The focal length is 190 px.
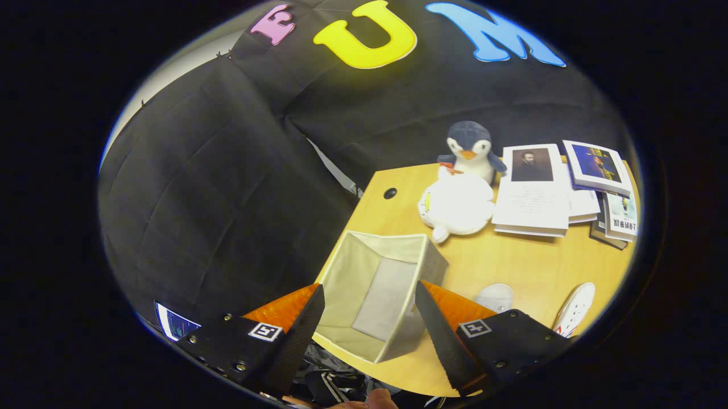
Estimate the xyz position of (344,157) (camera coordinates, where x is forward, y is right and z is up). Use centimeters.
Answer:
(95.7, -13.1, 33.8)

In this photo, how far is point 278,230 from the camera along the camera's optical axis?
872mm

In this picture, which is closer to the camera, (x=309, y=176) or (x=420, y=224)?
(x=420, y=224)

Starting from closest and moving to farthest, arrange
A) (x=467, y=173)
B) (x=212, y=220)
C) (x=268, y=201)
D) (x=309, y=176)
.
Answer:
(x=467, y=173), (x=212, y=220), (x=268, y=201), (x=309, y=176)

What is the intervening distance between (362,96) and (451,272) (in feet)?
2.388

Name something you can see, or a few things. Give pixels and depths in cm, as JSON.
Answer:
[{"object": "open beige fabric storage box", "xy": [380, 287], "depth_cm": 45.6}, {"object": "wooden table", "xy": [512, 261], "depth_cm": 30.9}, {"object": "white shoe", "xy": [495, 296], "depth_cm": 27.1}, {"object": "white plush toy", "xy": [457, 205], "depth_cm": 39.2}, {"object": "penguin plush", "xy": [471, 149], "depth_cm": 36.2}]

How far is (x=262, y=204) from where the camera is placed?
0.814m

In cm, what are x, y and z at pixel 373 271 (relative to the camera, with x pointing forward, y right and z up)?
(47.7, 1.2, -18.4)

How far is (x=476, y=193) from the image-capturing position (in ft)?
1.229

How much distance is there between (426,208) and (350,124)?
57.3 cm

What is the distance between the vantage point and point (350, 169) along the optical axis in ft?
3.391

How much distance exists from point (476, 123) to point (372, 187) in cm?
54.8

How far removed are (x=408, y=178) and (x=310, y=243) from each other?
2.167ft

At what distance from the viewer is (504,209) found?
33.3cm

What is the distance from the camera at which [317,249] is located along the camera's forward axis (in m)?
1.027

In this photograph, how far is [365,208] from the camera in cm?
74.2

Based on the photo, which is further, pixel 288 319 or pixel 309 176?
pixel 309 176

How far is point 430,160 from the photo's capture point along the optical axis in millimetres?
718
